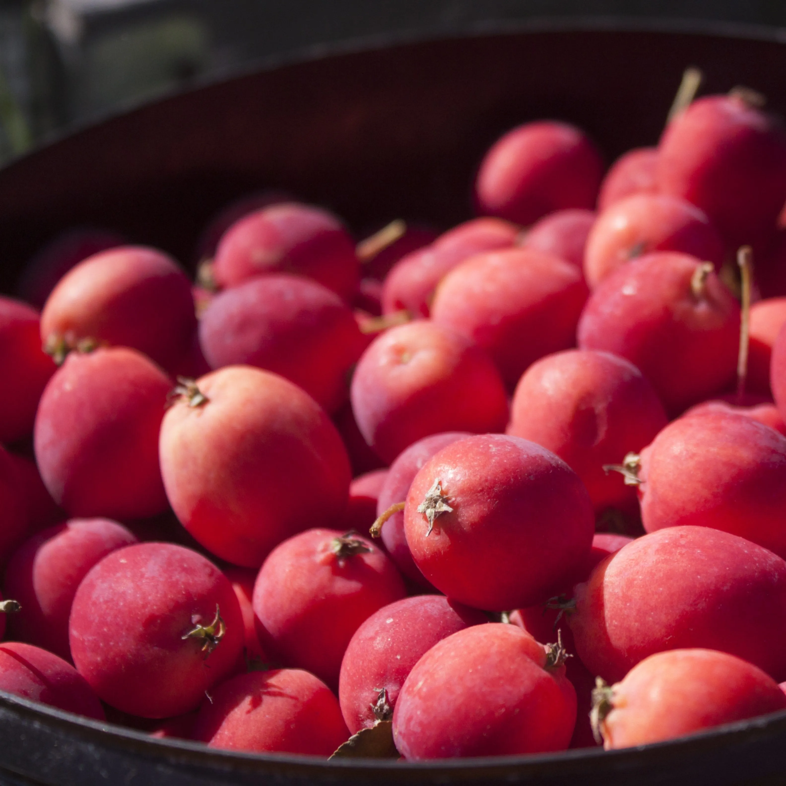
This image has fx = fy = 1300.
Prompt: Which is the longer object end to end, the dried calyx located at (600,707) or the crabapple stem located at (743,317)? Reply in plain English.
Response: bigger is the crabapple stem

Prompt: how wide would u say the crabapple stem located at (743,317) is
Reply in plain English.
Response: 0.002 m, roughly.

Prompt: which one is more distant the crabapple stem located at (743,317) or the dried calyx located at (600,707)
Reply in plain English.
Response: That's the crabapple stem.

